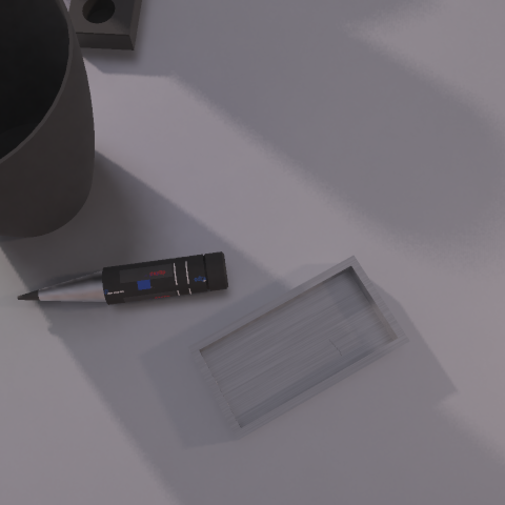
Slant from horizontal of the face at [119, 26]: 0°
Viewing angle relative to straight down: 17°
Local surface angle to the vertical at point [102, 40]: 0°
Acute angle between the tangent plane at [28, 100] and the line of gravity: 16°
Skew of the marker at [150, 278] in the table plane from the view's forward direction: 80°
